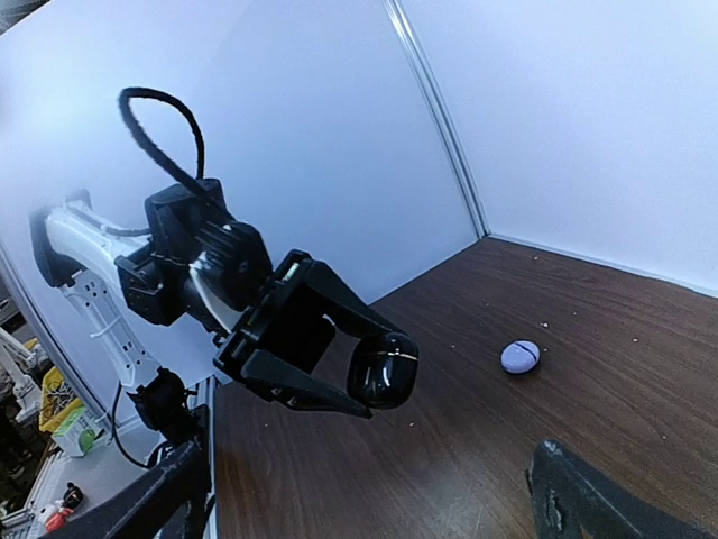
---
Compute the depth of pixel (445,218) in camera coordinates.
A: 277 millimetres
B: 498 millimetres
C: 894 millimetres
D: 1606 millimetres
C: 894 millimetres
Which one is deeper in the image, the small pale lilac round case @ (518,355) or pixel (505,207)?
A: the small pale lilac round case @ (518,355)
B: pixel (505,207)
B: pixel (505,207)
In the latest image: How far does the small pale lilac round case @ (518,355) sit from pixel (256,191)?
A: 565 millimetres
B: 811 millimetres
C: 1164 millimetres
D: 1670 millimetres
A: 565 millimetres
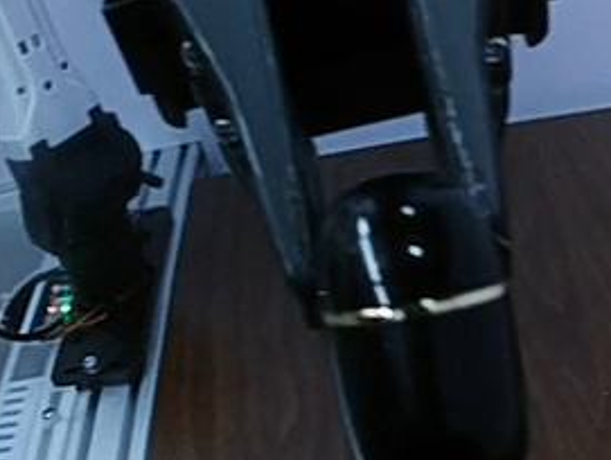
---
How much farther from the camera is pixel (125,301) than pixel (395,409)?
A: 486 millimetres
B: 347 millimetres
A: 486 millimetres
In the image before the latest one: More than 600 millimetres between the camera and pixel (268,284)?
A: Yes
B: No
B: No
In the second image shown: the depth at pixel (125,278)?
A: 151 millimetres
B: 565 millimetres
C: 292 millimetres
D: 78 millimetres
B: 565 millimetres
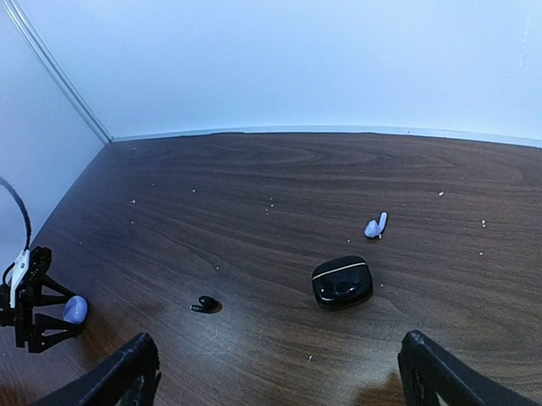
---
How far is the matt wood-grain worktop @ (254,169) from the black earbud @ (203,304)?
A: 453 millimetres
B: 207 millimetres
B: 207 millimetres
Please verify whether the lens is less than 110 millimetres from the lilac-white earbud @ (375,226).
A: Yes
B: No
B: No
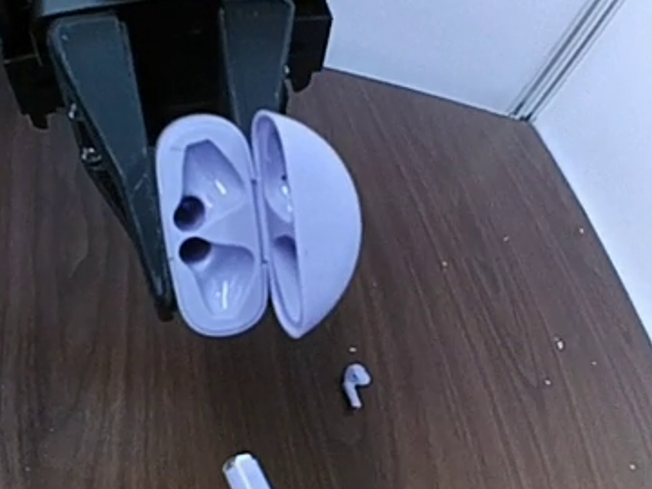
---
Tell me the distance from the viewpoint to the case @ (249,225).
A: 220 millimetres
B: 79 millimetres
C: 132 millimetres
C: 132 millimetres
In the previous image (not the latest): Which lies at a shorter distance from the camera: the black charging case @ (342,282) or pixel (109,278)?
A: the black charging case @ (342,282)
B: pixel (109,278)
A: the black charging case @ (342,282)
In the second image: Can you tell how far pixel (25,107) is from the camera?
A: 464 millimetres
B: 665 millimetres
A: 464 millimetres
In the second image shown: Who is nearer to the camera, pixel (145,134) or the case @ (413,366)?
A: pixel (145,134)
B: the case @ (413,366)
B: the case @ (413,366)
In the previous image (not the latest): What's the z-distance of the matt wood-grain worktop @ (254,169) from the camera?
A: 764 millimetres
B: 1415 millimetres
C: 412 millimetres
C: 412 millimetres
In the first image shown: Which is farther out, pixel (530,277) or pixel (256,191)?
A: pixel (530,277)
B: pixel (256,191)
B: pixel (256,191)
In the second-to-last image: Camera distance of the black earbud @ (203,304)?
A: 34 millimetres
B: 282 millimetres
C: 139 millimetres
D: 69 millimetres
B: 282 millimetres
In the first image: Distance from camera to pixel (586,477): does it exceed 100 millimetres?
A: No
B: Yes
A: No
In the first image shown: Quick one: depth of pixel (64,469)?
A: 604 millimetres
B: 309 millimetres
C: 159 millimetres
A: 604 millimetres
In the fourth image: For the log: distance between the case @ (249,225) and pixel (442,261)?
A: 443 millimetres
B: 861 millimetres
A: 443 millimetres
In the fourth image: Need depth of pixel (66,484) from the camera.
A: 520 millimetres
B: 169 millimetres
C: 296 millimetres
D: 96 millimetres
C: 296 millimetres
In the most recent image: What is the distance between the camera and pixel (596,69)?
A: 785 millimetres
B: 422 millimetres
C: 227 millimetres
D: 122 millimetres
A: 785 millimetres
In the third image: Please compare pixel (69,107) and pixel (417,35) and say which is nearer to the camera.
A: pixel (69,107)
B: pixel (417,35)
B: pixel (417,35)
